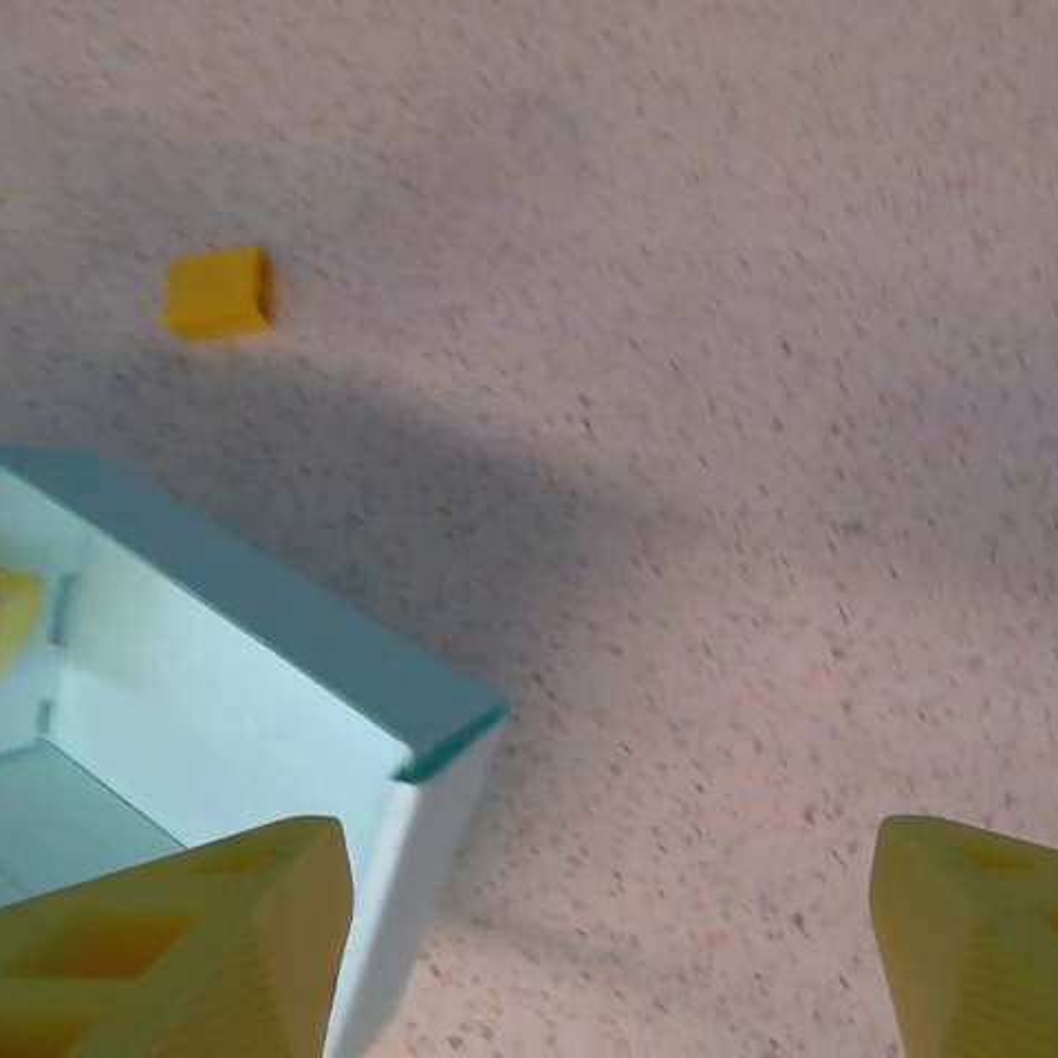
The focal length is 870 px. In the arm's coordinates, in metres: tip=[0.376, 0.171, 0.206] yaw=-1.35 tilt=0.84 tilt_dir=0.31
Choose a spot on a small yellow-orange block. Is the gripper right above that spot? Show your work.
Small yellow-orange block: pixel (221, 294)
Spot straight below the gripper: (667, 869)
Offset right in the image ~ -0.170 m
Offset up in the image ~ 0.215 m
Image right, in the arm's axes = (cos(yaw), sin(yaw)) = (cos(-1.35), sin(-1.35)) = (0.219, -0.976)
Image up, in the arm's axes = (-sin(yaw), cos(yaw)) = (0.976, 0.219)
Move = offset right * image right + offset up * image up = -0.170 * (0.219, -0.976) + 0.215 * (0.976, 0.219) = (0.173, 0.213) m
New position = tip + move = (0.376, 0.171) + (0.173, 0.213) = (0.549, 0.384) m
Length of the move = sqrt(0.173**2 + 0.213**2) = 0.274 m
Lined up (within 0.02 m)? 0.274 >= 0.02, so no
